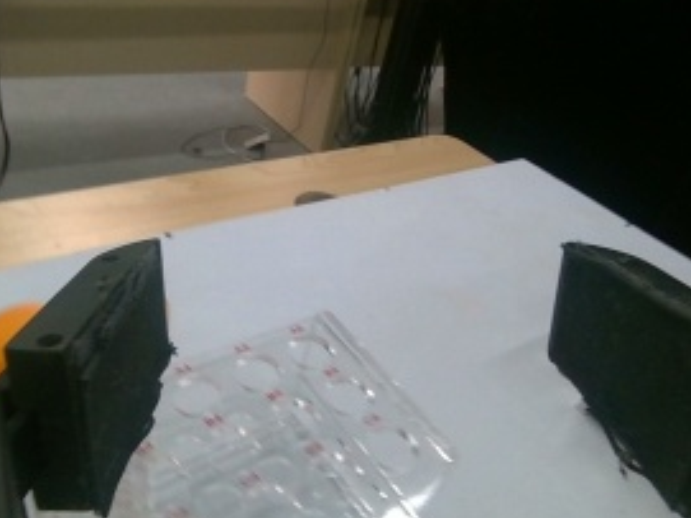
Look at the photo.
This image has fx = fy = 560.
1. Which is nearest the camera out of the spot at column 54, row 179 and the spot at column 684, row 274?
1: the spot at column 54, row 179
2: the spot at column 684, row 274
2
2. Give me the range from the camera to the spot at column 470, row 220.
1: 0.253 m
2: 0.471 m
2
3. From this vantage point, how far off is the spot at column 467, row 407?
1: 0.305 m
2: 0.435 m
3: 0.214 m
1
